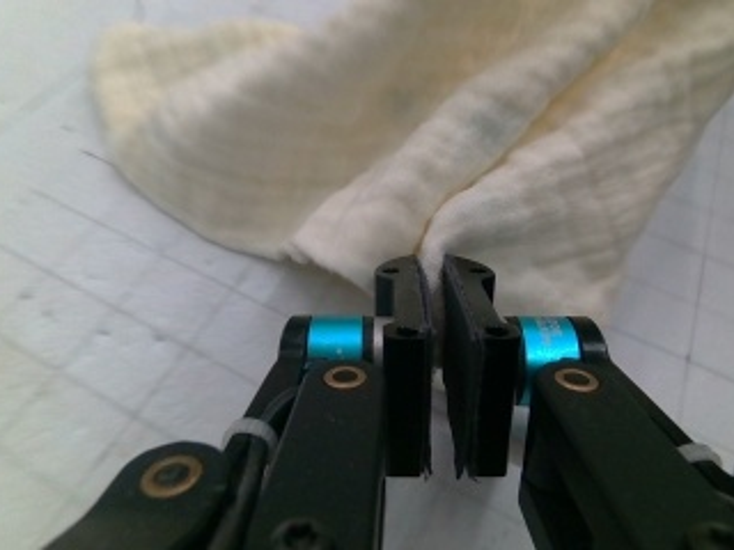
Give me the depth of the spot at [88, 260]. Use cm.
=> 14.5 centimetres
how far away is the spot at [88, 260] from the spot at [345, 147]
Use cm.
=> 8.2 centimetres
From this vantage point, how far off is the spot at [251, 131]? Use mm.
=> 145 millimetres
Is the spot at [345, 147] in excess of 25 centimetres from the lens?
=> no
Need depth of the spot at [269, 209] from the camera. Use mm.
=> 148 millimetres
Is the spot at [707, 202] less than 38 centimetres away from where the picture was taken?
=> yes
